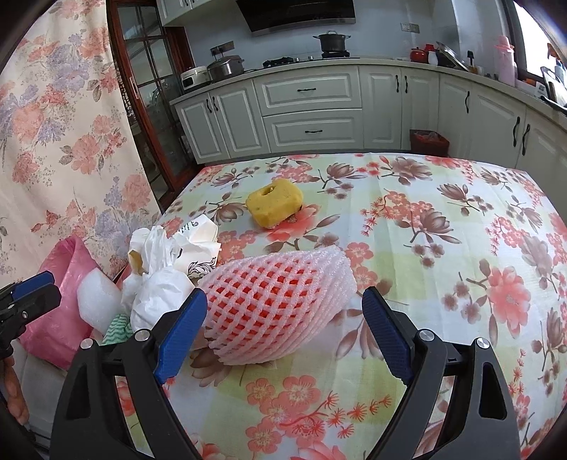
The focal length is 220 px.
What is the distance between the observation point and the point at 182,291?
0.499ft

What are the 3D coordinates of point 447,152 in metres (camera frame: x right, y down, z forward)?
(1.076, -0.540, 1.081)

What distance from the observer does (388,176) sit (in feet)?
1.02

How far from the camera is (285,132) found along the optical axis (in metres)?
1.54

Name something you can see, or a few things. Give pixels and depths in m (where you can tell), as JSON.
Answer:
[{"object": "pink foam fruit net", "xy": [276, 300]}, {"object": "yellow sponge", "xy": [275, 207], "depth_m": 0.262}]

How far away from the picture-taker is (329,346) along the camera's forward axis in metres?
0.16

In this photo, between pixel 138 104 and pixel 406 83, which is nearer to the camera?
pixel 406 83

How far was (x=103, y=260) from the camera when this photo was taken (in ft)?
1.50

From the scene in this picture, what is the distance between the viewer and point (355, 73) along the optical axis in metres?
1.10

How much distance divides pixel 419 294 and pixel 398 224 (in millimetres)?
97

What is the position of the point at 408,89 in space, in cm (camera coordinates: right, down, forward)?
(83.3, -97.9, 106.1)

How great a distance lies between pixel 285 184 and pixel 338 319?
0.595 feet

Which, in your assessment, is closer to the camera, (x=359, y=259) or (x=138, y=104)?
(x=359, y=259)

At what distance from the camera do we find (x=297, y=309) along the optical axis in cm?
13.1

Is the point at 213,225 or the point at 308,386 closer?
the point at 308,386

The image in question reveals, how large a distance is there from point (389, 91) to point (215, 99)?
4.247ft

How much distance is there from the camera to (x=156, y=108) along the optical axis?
1552 mm

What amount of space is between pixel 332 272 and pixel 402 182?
0.24 meters
